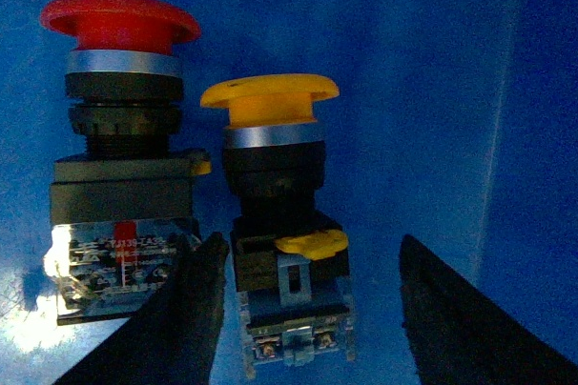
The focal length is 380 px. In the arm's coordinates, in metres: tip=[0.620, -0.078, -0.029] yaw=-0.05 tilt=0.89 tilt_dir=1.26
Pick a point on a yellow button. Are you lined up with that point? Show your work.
Yellow button: at (273, 175)
Going straight down, the gripper lands at: (304, 247)
Offset right in the image ~ -0.009 m
Offset up in the image ~ 0.020 m
Image right, in the arm's axes = (cos(yaw), sin(yaw)) = (cos(-0.05), sin(-0.05)) = (0.999, -0.050)
Image up, in the arm's axes = (-sin(yaw), cos(yaw)) = (0.050, 0.999)
Move = offset right * image right + offset up * image up = -0.009 * (0.999, -0.050) + 0.020 * (0.050, 0.999) = (-0.008, 0.020) m
Goal = tip + move = (0.620, -0.078) + (-0.008, 0.020) = (0.612, -0.058) m
Length of the move = sqrt((-0.008)**2 + 0.020**2) = 0.022 m
Lined up (within 0.02 m)? 0.022 >= 0.02, so no
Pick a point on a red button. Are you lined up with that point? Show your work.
Red button: at (120, 118)
Going straight down, the gripper lands at: (304, 247)
Offset right in the image ~ -0.052 m
Offset up in the image ~ 0.031 m
Image right, in the arm's axes = (cos(yaw), sin(yaw)) = (cos(-0.05), sin(-0.05)) = (0.999, -0.050)
Image up, in the arm's axes = (-sin(yaw), cos(yaw)) = (0.050, 0.999)
Move = offset right * image right + offset up * image up = -0.052 * (0.999, -0.050) + 0.031 * (0.050, 0.999) = (-0.050, 0.034) m
Goal = tip + move = (0.620, -0.078) + (-0.050, 0.034) = (0.570, -0.044) m
Length of the move = sqrt((-0.050)**2 + 0.034**2) = 0.060 m
Lined up (within 0.02 m)? 0.060 >= 0.02, so no
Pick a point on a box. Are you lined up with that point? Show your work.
Box: at (430, 70)
Going straight down, the gripper lands at: (304, 247)
Offset right in the image ~ 0.062 m
Offset up in the image ~ 0.076 m
Image right, in the arm's axes = (cos(yaw), sin(yaw)) = (cos(-0.05), sin(-0.05)) = (0.999, -0.050)
Image up, in the arm's axes = (-sin(yaw), cos(yaw)) = (0.050, 0.999)
Move = offset right * image right + offset up * image up = 0.062 * (0.999, -0.050) + 0.076 * (0.050, 0.999) = (0.066, 0.073) m
Goal = tip + move = (0.620, -0.078) + (0.066, 0.073) = (0.686, -0.005) m
Length of the move = sqrt(0.066**2 + 0.073**2) = 0.098 m
Lined up (within 0.02 m)? 0.098 >= 0.02, so no
